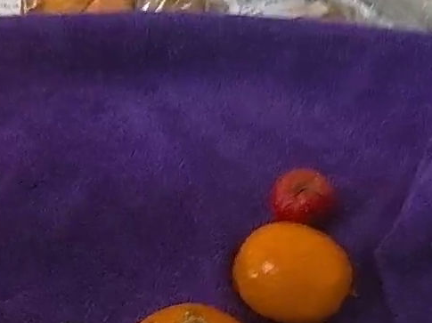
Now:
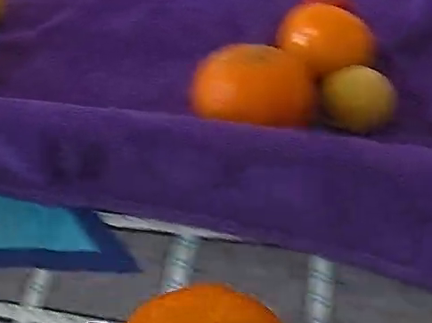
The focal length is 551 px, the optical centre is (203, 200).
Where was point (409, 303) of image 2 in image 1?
out of view
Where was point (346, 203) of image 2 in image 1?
out of view
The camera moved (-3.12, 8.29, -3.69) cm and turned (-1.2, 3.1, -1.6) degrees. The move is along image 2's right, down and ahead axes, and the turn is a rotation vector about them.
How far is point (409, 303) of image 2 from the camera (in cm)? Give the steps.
In image 1: out of view, so can't triangulate
Estimated depth ≈ 15.1 cm
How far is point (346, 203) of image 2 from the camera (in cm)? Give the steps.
In image 1: out of view, so can't triangulate
Estimated depth ≈ 15.2 cm
